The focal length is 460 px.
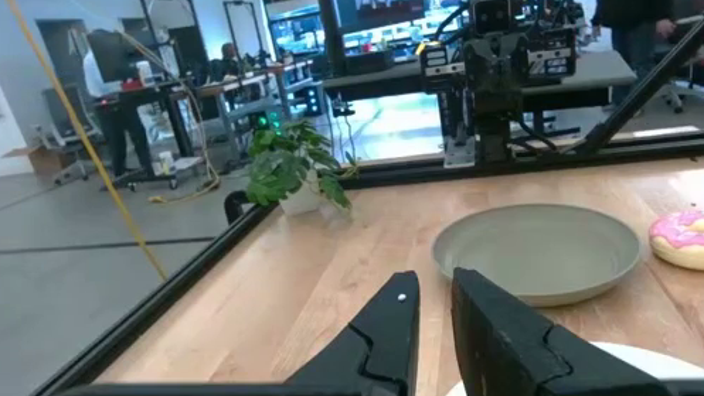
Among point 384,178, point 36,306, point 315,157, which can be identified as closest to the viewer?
point 315,157

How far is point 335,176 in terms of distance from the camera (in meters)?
0.69

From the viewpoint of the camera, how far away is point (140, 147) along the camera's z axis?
4.06 meters

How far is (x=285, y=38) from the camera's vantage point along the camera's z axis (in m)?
4.35

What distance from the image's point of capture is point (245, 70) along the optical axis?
432.8 cm

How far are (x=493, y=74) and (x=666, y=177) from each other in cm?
29.8

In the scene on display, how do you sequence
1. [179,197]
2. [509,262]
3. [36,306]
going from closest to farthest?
[509,262] < [36,306] < [179,197]

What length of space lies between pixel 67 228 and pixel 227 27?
7.591 feet

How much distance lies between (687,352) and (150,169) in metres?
4.29

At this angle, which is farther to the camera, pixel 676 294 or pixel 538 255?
pixel 538 255

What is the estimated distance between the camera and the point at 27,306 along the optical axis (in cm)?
244.4

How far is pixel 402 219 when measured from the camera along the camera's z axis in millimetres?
620

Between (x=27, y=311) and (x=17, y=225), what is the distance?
1.75 meters

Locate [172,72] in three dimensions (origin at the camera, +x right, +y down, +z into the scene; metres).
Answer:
(-1.532, -1.077, 4.062)

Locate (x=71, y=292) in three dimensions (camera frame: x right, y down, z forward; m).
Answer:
(-1.466, 0.496, 2.510)

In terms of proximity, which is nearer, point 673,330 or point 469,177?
point 673,330

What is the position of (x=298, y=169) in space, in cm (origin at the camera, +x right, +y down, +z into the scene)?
(-7.5, -4.2, 66.5)

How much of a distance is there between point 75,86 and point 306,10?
2245 mm

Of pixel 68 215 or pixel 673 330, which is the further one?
pixel 68 215

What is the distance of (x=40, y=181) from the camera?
185.34 inches

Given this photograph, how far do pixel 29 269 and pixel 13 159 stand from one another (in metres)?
2.44

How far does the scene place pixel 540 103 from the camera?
40.27 inches

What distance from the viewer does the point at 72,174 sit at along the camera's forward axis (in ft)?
15.91
